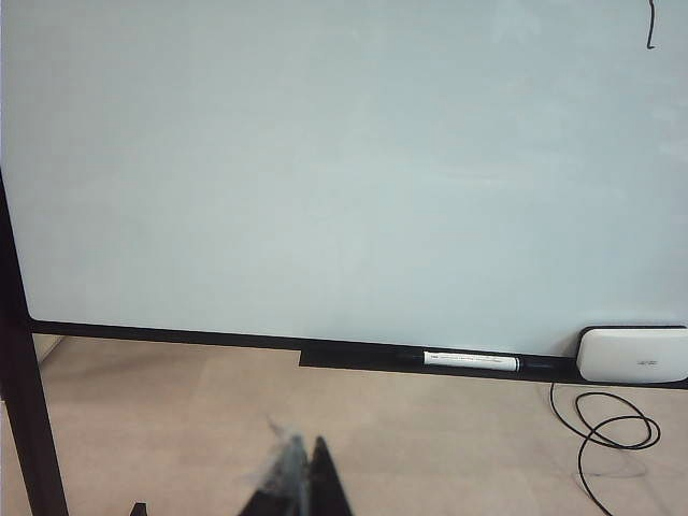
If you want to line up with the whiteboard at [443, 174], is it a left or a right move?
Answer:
right
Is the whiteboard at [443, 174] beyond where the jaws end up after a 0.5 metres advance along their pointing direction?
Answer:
no
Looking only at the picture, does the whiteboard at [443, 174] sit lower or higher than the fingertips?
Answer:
higher
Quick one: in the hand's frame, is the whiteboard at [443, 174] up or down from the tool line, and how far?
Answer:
down by 0.080 metres
